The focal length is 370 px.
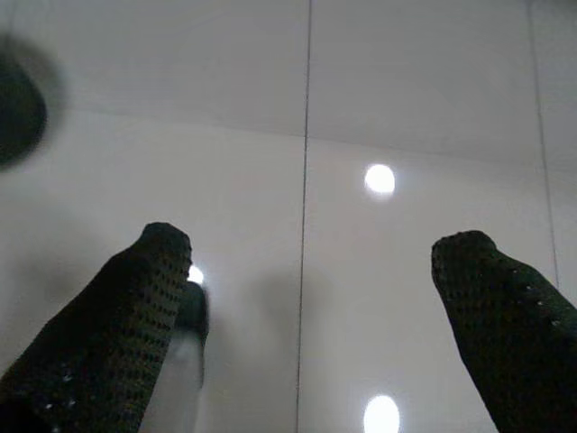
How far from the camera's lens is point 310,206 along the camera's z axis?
657 millimetres

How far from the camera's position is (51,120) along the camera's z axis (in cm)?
59.4

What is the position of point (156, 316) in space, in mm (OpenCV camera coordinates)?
(-28, 23, 78)

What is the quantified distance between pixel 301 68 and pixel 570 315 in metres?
0.694

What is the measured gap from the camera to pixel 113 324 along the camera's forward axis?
62 mm

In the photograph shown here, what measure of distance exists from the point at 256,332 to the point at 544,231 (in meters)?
0.641

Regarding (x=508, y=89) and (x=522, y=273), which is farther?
(x=508, y=89)

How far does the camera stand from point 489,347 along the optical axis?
7.6 centimetres

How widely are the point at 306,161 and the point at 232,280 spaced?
248mm

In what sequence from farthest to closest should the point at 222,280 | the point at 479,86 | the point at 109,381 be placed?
the point at 479,86 > the point at 222,280 > the point at 109,381

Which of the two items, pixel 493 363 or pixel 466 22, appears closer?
pixel 493 363

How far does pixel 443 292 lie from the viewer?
9.6cm

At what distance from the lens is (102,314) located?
0.063m

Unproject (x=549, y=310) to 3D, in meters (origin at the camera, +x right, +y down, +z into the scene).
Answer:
(0.045, 0.017, 0.062)

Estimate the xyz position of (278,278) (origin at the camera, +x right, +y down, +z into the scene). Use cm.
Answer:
(-1.7, 11.5, 62.7)

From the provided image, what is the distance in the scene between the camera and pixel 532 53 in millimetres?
834

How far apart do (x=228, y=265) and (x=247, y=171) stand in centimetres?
16.6

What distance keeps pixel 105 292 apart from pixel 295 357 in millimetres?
596

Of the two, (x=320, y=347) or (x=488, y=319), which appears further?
(x=320, y=347)

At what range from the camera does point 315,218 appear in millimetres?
655

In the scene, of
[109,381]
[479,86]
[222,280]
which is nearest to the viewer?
[109,381]

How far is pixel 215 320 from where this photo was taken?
59.5 centimetres
